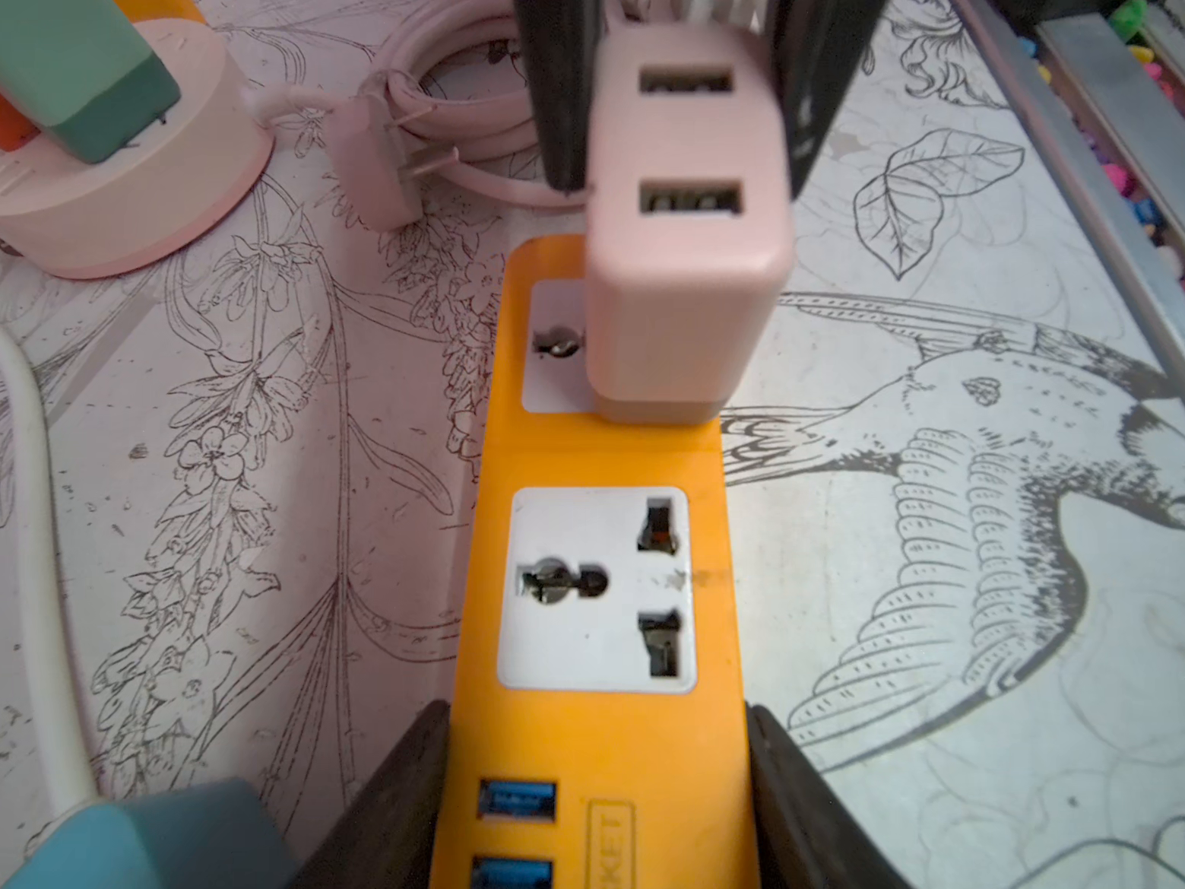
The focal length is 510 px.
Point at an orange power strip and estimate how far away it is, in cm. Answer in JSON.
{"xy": [599, 801], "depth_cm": 7.6}
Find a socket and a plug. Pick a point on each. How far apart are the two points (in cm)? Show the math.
Socket: pixel (599, 595), depth ≈ 8.8 cm
Plug: pixel (690, 221), depth ≈ 6.2 cm
Gap across the image ≈ 5.1 cm
Depth gap = 8.8 - 6.2 = 2.6 cm
Straight-line distance = √(gap across the image² + depth gap²) = √(5.1² + 2.6²) = 5.7 cm
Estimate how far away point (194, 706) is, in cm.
12.1
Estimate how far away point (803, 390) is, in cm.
13.7
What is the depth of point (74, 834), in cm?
8.6
